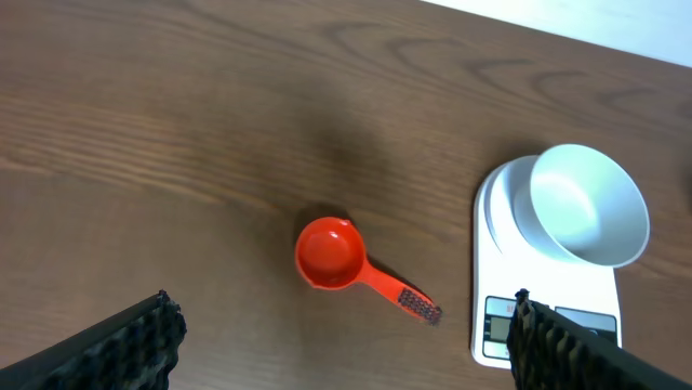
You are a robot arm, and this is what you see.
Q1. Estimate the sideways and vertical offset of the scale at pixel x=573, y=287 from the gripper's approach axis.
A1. 0.228 m right, 0.168 m down

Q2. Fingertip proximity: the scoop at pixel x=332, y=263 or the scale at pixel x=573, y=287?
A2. scoop

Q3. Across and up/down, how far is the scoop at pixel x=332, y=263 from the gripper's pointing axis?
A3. 0.016 m left, 0.135 m down

